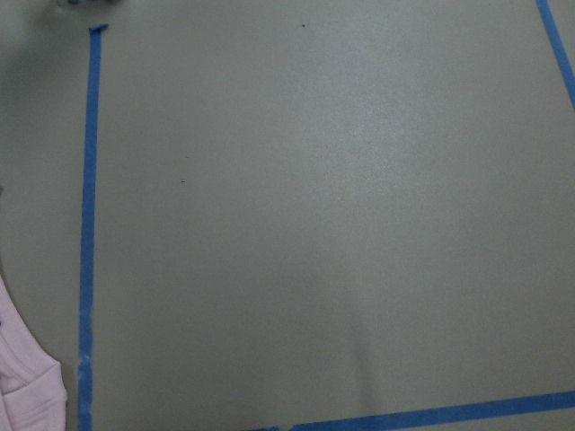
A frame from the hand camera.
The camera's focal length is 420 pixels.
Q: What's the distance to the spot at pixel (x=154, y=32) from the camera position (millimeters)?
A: The depth is 373 mm.
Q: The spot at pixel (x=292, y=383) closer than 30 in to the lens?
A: yes
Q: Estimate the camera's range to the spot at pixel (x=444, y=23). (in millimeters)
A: About 367 mm from the camera.
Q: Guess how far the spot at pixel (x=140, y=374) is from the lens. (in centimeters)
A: Maybe 28.3 cm.
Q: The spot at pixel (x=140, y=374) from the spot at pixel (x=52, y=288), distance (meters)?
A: It's about 0.093 m.
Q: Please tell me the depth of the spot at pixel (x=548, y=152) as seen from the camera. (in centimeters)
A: Around 32.7 cm.
